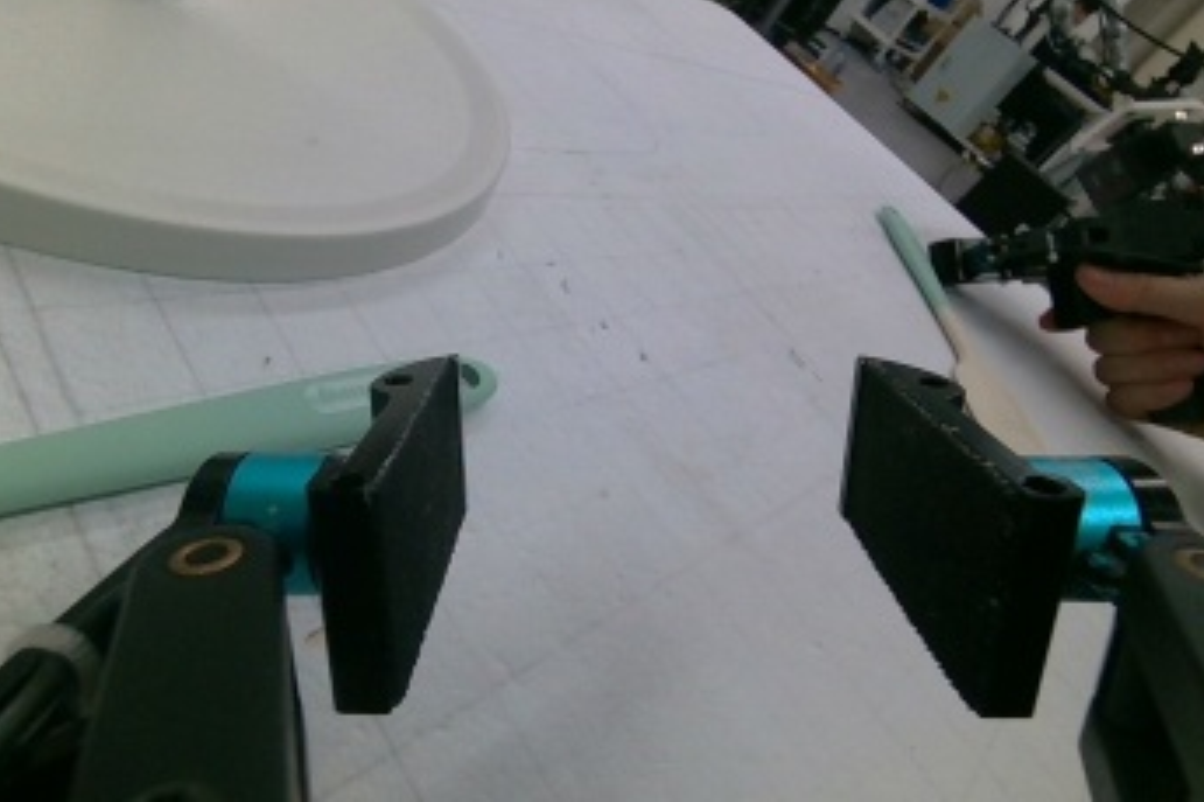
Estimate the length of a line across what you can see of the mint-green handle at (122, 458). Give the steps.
Real span ≈ 1.1 cm
Opposite edges: (115, 422), (128, 487)
Span in pixels = √((128 − 115)² + (487 − 422)²) = 66 px
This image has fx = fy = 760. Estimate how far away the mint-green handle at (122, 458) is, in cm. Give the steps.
Distance = focal length × real span / span in pixels = 760 × 1.1 / 66 = 12.7 cm
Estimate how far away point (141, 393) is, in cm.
13.0
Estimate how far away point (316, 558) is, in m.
0.070
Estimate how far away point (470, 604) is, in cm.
13.5
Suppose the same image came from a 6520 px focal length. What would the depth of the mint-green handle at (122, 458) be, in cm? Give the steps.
Distance = focal length × real span / span in pixels = 6520 × 1.1 / 66 = 108.7 cm
